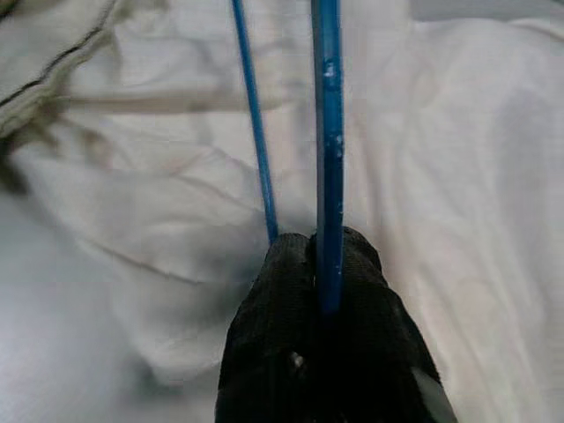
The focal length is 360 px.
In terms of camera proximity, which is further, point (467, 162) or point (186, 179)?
point (467, 162)

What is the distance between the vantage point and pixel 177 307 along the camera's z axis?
0.095 meters

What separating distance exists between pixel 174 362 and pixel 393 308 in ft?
0.201

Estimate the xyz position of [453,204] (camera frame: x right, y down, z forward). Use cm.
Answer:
(7.4, -0.2, 15.7)

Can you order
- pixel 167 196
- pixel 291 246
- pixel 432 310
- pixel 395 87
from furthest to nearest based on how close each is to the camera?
1. pixel 395 87
2. pixel 432 310
3. pixel 167 196
4. pixel 291 246

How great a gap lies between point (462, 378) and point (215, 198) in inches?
4.30

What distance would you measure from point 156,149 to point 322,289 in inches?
2.87

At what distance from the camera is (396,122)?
158 mm

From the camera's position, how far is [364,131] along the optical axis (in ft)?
0.482

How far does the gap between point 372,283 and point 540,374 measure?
5.25 inches

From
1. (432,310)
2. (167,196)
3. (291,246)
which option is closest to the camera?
(291,246)

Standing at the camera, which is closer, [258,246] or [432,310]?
[258,246]

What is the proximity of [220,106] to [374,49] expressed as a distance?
0.279ft

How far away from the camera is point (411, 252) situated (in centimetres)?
13.7

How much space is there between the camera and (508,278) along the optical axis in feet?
0.518

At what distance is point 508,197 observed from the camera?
0.573ft

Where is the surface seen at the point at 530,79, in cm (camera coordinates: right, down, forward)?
(14.3, -7.6, 20.8)

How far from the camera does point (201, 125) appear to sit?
0.119 m

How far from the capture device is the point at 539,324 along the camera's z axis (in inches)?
6.20

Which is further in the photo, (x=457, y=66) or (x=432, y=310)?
(x=457, y=66)

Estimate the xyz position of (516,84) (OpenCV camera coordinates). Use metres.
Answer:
(0.131, -0.071, 0.201)

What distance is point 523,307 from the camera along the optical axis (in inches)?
6.15

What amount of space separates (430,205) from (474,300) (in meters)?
0.042
